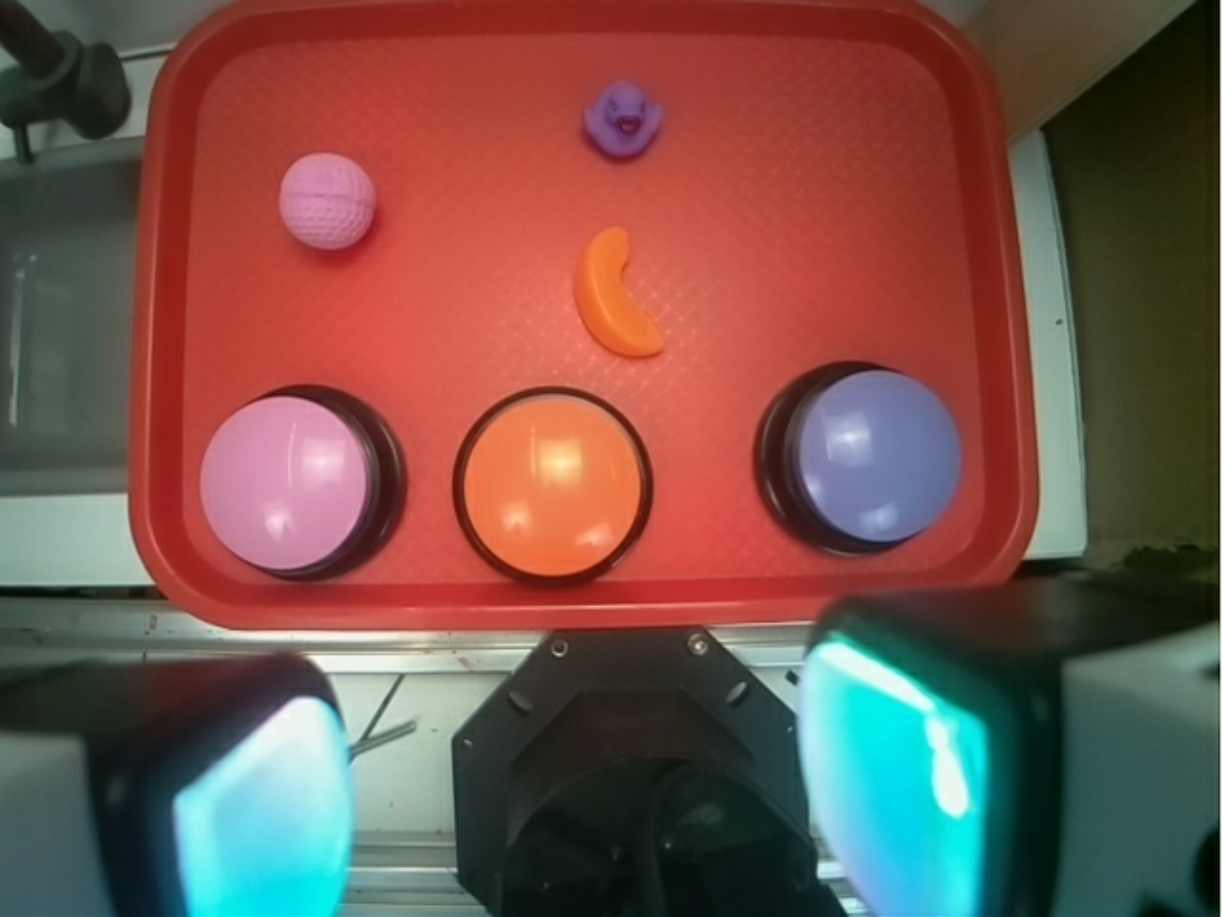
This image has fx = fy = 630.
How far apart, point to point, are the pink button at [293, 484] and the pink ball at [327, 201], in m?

About 0.119 m.

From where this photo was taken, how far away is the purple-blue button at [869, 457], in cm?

About 25.5 cm.

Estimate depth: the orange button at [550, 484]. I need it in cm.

About 24.8 cm.

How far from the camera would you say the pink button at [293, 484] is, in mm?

About 249 mm.

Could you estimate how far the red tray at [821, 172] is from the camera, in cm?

About 29.8 cm.

